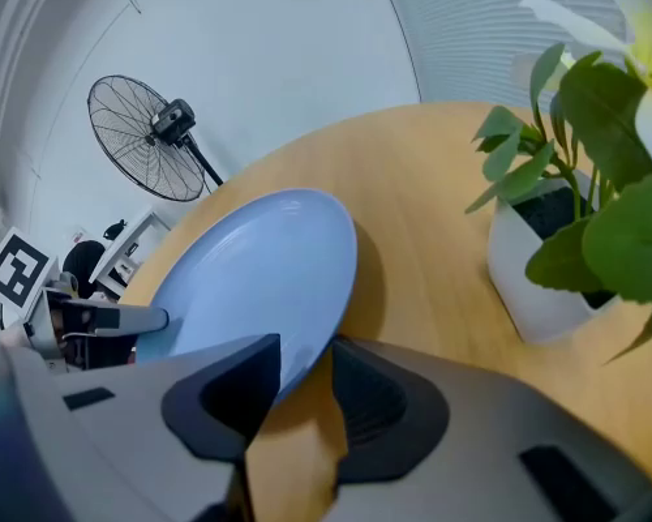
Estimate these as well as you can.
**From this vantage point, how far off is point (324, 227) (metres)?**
It's about 0.165m away.

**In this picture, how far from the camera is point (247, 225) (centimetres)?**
It's about 22.9cm away.

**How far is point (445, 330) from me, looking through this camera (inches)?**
It's roughly 4.6in from the lens.

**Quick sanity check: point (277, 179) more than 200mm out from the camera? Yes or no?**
yes

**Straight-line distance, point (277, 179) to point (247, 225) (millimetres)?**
~164mm

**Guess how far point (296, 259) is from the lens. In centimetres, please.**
The camera is 17.3cm from point (296, 259).

